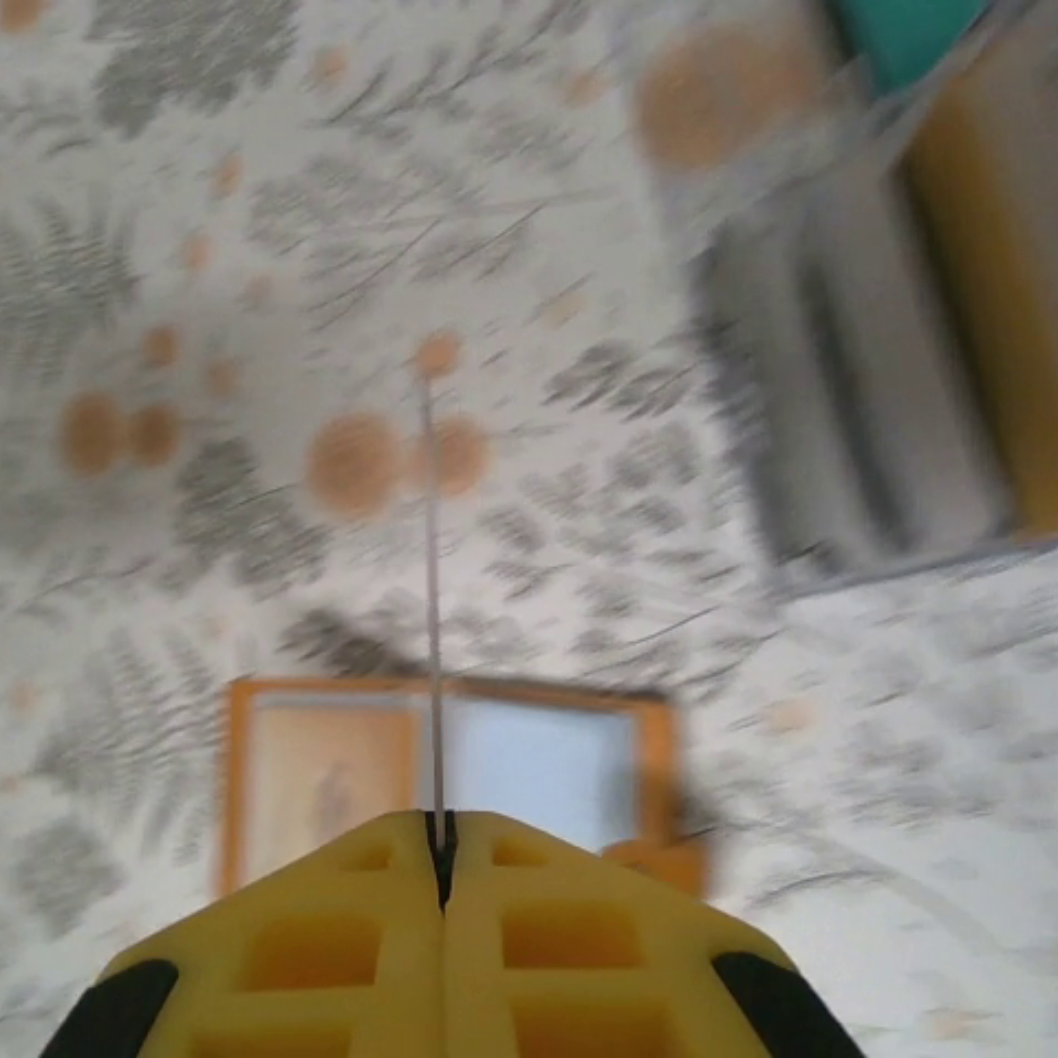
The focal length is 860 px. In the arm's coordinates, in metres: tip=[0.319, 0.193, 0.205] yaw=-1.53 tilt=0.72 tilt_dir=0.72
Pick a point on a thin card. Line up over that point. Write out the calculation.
Thin card: pixel (430, 574)
Where the gripper would land: (738, 696)
Offset right in the picture: about -0.103 m
Offset up in the picture: about 0.040 m
Picture right, in the arm's axes = (cos(yaw), sin(yaw)) = (cos(-1.53), sin(-1.53)) = (0.041, -0.999)
Picture up, in the arm's axes = (-sin(yaw), cos(yaw)) = (0.999, 0.041)
Move = offset right * picture right + offset up * picture up = -0.103 * (0.041, -0.999) + 0.040 * (0.999, 0.041) = (0.036, 0.105) m
Goal = tip + move = (0.319, 0.193) + (0.036, 0.105) = (0.355, 0.298) m
Length of the move = sqrt(0.036^2 + 0.105^2) = 0.111 m
Already lined up (within 0.02 m)? 0.111 >= 0.02, so no
